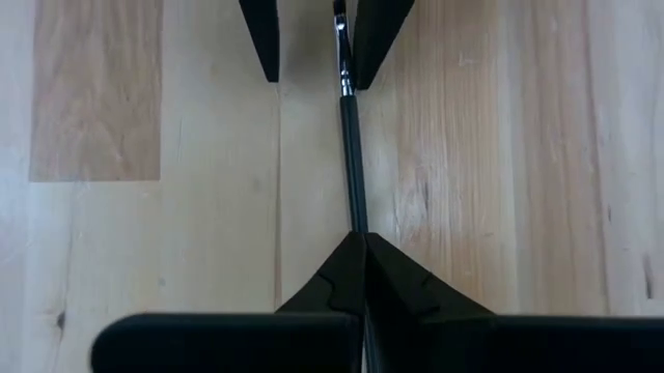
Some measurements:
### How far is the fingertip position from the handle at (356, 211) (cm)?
1.5 cm

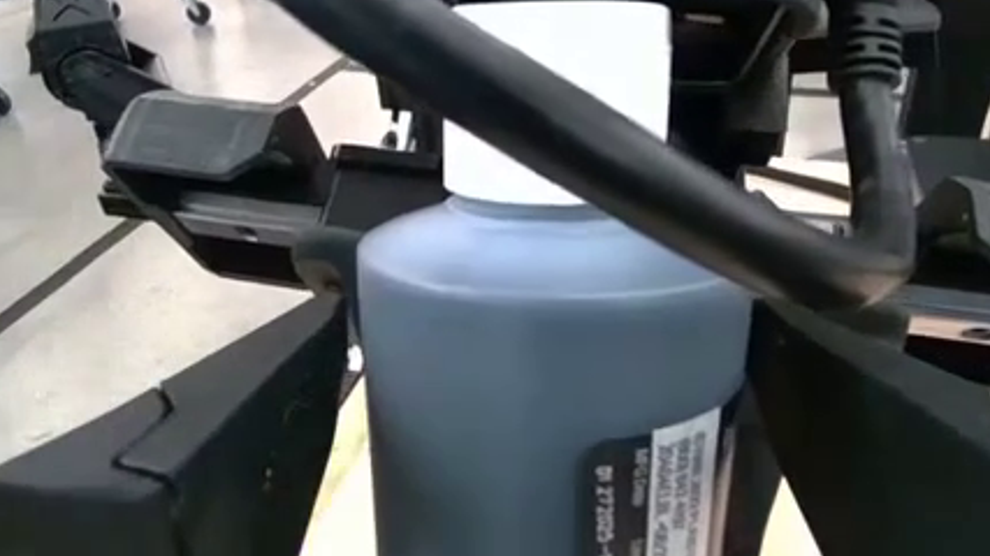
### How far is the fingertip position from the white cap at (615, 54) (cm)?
4.7 cm

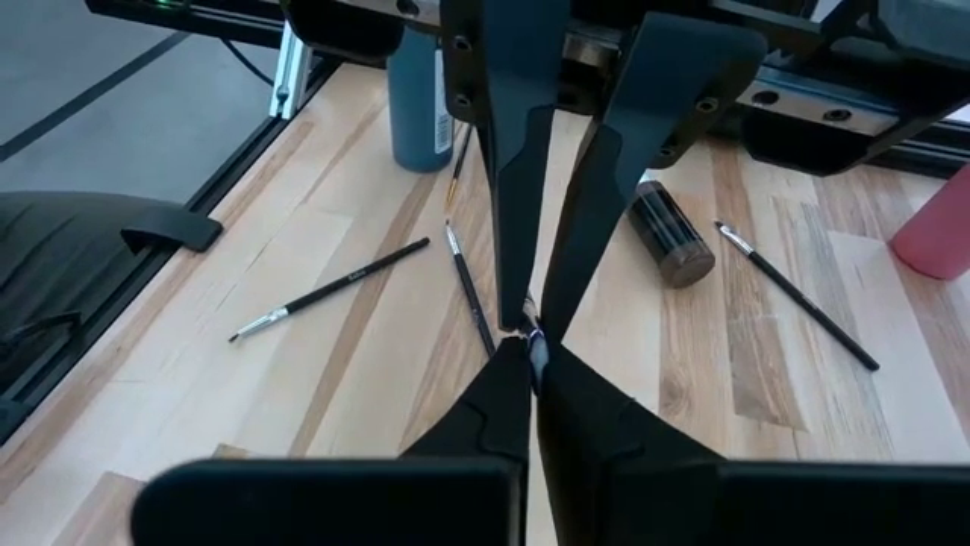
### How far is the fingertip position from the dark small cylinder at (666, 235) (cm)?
25.0 cm

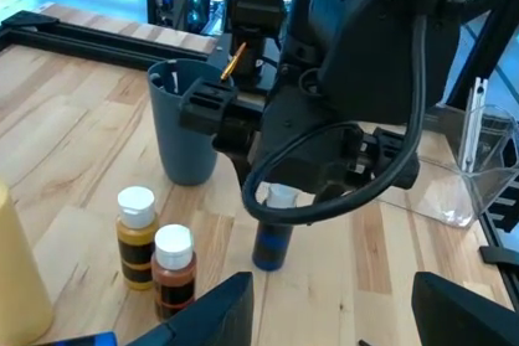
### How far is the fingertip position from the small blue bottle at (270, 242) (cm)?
27.2 cm

